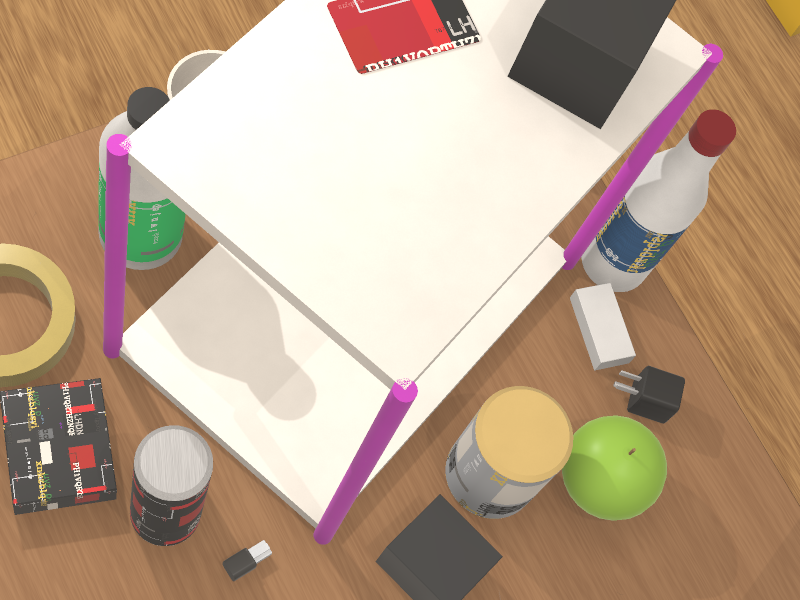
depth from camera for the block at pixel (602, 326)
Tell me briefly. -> About 1227 mm.
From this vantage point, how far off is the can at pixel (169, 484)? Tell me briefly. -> 988 mm from the camera.
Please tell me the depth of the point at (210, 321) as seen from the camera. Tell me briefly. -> 1168 mm from the camera.
